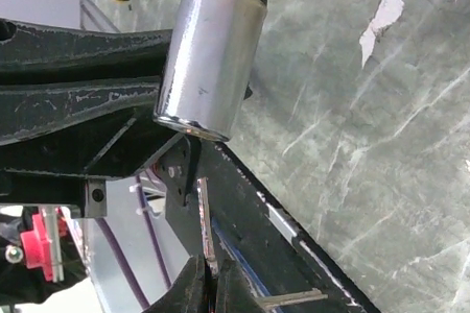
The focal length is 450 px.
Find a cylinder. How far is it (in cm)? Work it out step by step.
Pixel: (219, 19)
Opposite edges: (170, 45), (251, 66)
Apparent size = √((251 − 170)² + (66 − 45)²) = 84 px
Actual size ≈ 2.4 cm
Depth = focal length × actual size ÷ apparent size = 450 × 2.4 ÷ 84 = 12.9 cm
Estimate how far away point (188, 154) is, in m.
0.38
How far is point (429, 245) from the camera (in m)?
0.20
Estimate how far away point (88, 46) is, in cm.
14.8
